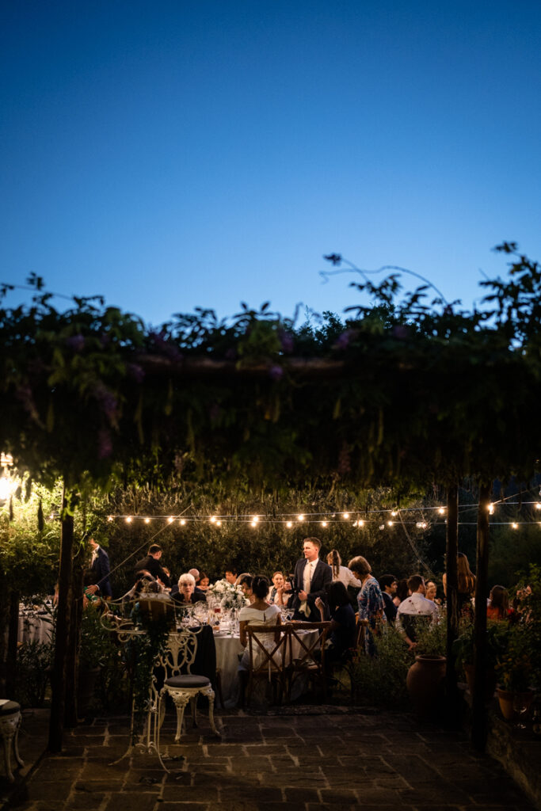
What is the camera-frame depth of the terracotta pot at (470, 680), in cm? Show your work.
Edges: (489, 666), (489, 702)
Real size across the line of sight ~ 30.1 cm
Size in pixels = 702 - 666 = 36 px
Focal length ~ 710 px
Depth = focal length * real size / size in pixels = 710 * 30.1 / 36 = 593.6 cm
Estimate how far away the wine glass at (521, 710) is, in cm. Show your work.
Edges: (523, 692), (519, 727)
Real size across the line of sight ~ 26.4 cm
Size in pixels = sqrt((523 - 519)**2 + (727 - 692)**2) = 35 px
Depth = focal length * real size / size in pixels = 710 * 26.4 / 35 = 535.5 cm
